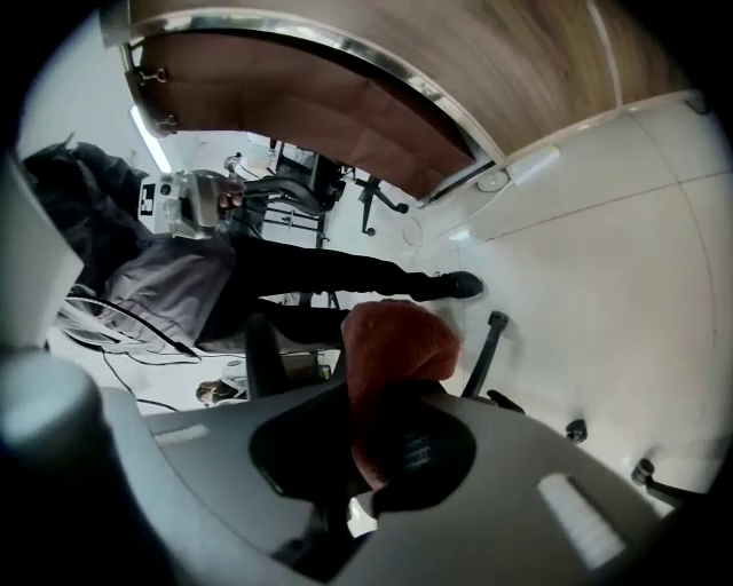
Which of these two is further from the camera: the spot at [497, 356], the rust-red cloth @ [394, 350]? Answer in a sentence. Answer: The spot at [497, 356] is deeper.
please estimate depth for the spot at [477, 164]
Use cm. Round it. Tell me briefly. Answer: 39 centimetres.
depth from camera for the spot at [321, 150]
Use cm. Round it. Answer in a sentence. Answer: It's about 39 centimetres away.
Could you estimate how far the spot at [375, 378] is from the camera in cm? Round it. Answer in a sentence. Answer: It's 9 centimetres away.
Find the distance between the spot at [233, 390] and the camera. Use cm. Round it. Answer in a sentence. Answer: That's 143 centimetres.
